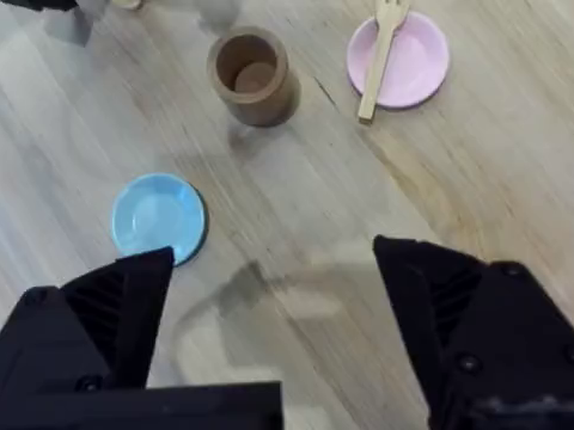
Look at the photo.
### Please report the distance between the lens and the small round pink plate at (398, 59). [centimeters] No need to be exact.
35 centimeters.

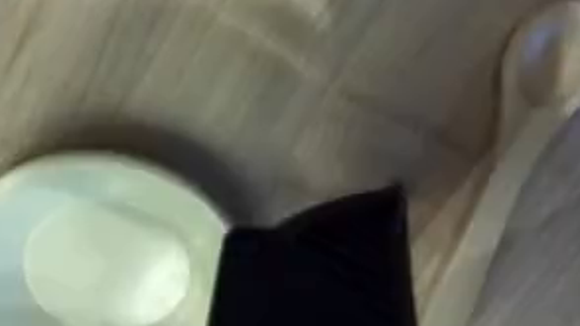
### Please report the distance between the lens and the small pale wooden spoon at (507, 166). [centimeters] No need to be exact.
20 centimeters.

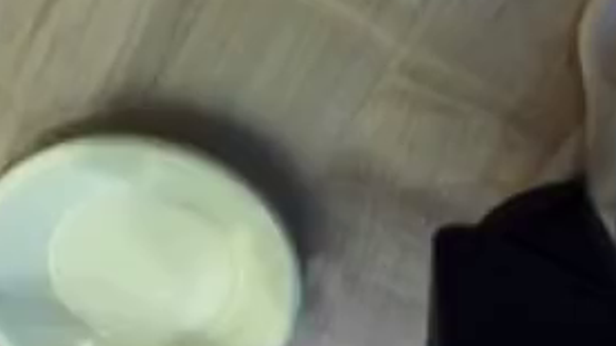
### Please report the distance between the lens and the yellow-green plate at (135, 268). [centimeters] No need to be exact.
21 centimeters.

